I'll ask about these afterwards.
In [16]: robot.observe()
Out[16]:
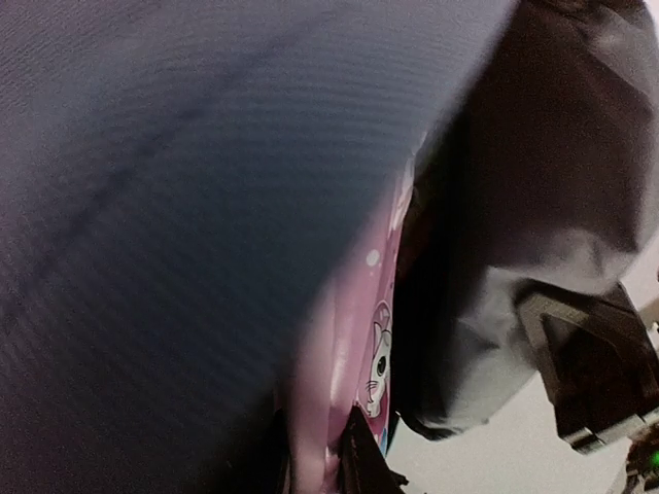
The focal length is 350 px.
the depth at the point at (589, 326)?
5.4 in.
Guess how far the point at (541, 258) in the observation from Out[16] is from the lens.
5.5 in.
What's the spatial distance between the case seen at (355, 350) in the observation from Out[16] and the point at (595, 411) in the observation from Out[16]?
6.8 in.
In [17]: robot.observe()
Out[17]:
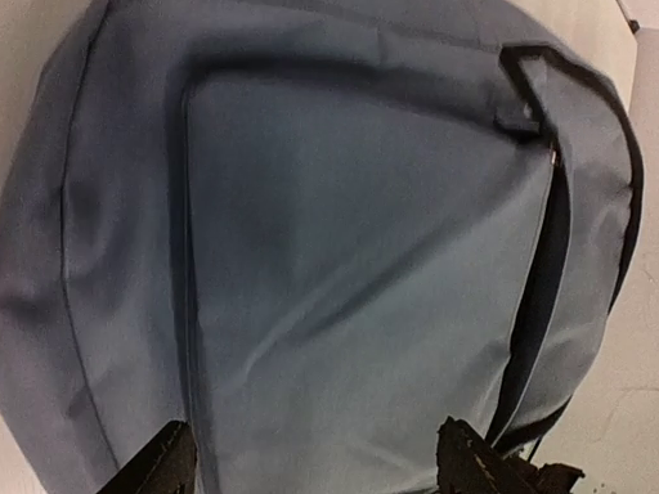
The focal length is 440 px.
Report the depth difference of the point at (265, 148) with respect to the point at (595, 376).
-21.2 in.
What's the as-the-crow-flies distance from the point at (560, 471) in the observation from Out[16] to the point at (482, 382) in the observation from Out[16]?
21.9 in.
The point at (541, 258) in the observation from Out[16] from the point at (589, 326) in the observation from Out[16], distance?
2.0 in.
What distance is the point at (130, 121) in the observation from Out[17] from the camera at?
5.8 in.
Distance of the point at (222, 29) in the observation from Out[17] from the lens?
6.1 in.
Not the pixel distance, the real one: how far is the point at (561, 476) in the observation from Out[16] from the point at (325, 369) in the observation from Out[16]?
28.3 in.
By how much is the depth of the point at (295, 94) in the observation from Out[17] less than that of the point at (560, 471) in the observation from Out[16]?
11.7 in.
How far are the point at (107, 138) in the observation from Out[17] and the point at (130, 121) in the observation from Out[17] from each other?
0.4 in.
